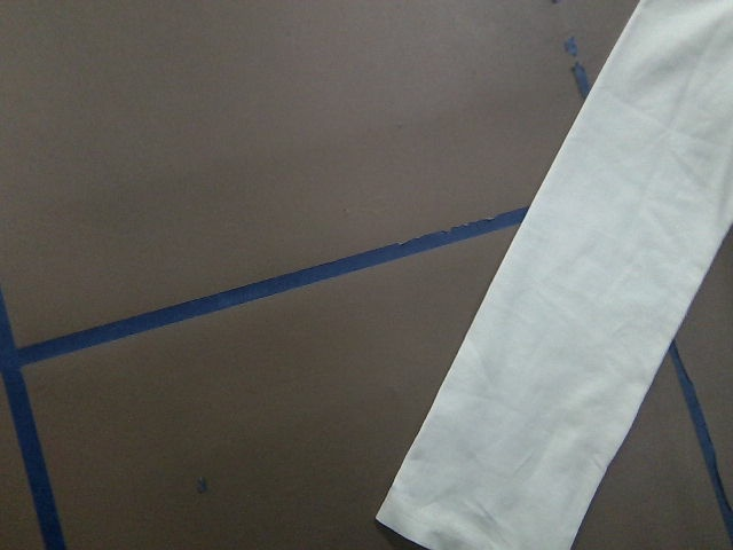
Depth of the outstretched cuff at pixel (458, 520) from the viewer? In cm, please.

32.2cm

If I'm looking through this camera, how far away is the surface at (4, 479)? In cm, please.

28.4cm

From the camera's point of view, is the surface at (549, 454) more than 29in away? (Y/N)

N

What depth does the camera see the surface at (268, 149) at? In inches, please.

13.0in

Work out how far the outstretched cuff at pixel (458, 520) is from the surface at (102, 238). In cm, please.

26.8cm

